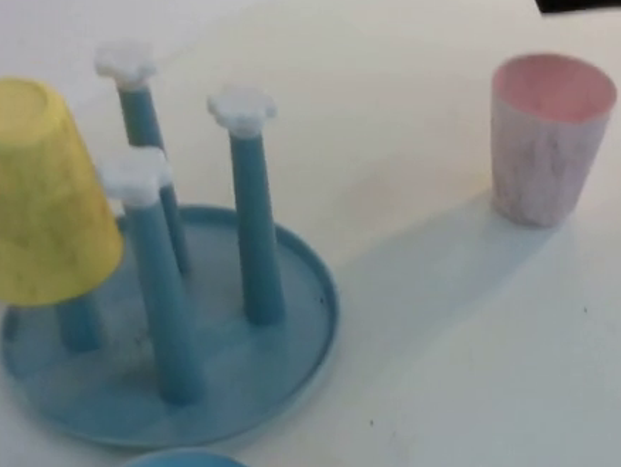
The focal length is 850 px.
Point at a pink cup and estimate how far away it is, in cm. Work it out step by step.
Location: (553, 136)
Opposite edges: (554, 54), (554, 226)
Span in the image = 226 - 54 = 172 px
Actual span ≈ 10.5 cm
Distance = focal length · actual span / span in the image = 850 · 10.5 / 172 = 51.9 cm
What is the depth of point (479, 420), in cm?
44.1
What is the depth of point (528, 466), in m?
0.42
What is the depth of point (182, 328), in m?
0.41
